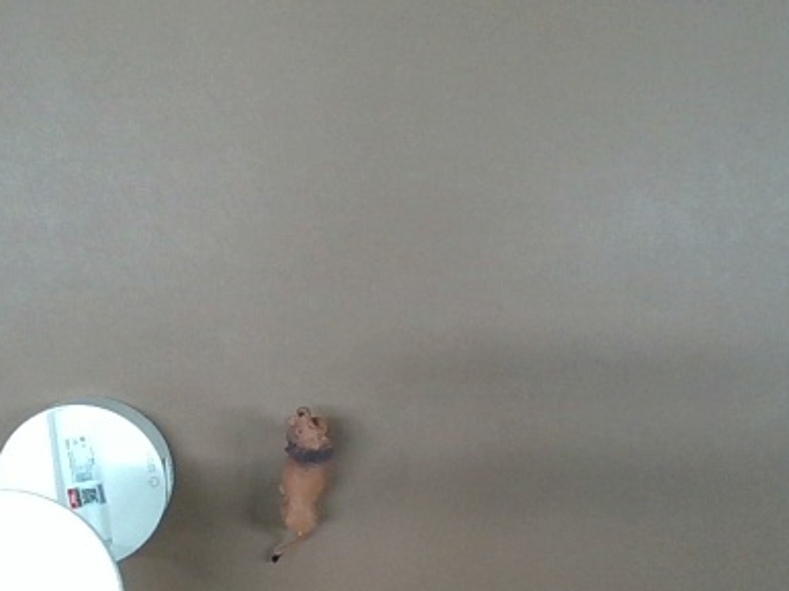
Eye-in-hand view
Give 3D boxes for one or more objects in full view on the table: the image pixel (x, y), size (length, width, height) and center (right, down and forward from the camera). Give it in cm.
- brown animal figurine: [305, 475]; [11.1, 3.1, 7.4]; [-6.5, 13.1, 54.6] cm

